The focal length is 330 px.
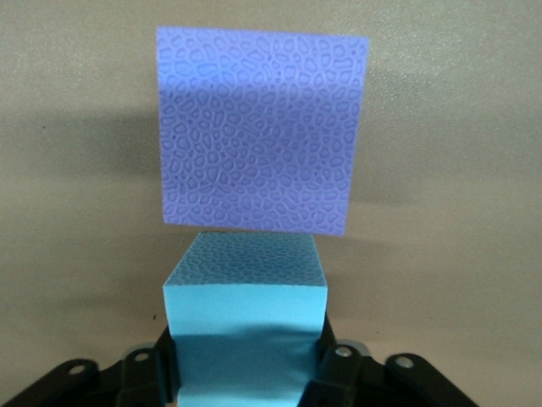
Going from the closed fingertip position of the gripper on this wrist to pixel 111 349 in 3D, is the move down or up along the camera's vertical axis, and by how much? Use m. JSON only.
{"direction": "down", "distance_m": 0.028}

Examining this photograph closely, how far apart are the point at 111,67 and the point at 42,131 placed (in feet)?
0.16

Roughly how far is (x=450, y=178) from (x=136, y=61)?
0.16 metres

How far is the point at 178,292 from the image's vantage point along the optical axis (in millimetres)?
117

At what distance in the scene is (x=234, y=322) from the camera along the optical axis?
4.75 inches

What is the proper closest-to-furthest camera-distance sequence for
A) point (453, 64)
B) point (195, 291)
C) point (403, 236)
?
point (195, 291) → point (453, 64) → point (403, 236)

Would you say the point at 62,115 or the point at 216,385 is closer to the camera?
the point at 216,385

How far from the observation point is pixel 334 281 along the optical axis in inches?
6.94

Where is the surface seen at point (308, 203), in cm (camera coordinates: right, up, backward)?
(1.1, 0.0, -10.0)

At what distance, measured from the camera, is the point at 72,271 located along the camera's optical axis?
0.18 m

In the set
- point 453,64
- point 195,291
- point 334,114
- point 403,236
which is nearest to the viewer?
point 334,114

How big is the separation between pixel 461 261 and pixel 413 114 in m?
0.08

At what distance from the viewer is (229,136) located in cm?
9.5

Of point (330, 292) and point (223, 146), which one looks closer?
point (223, 146)

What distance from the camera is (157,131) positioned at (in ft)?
0.51

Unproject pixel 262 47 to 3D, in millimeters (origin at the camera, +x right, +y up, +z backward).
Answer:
(-3, 42, -87)

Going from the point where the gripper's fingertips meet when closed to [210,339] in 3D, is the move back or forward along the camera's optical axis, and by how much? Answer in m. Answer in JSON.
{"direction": "back", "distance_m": 0.041}

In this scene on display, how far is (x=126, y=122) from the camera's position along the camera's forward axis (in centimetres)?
15.5

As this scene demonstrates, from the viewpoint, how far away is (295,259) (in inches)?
5.44

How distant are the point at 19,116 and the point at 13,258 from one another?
3.14 inches

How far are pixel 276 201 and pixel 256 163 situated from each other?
0.01 meters

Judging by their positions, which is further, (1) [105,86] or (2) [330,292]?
(2) [330,292]

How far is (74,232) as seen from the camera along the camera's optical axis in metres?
0.17

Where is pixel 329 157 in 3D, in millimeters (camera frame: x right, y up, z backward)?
(16, 14, -95)

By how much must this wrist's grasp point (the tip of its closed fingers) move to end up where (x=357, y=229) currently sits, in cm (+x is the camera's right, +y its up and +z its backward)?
(5.4, 4.7, -0.3)

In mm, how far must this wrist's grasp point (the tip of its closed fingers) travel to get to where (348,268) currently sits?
58

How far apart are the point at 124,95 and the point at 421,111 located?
13.6 centimetres
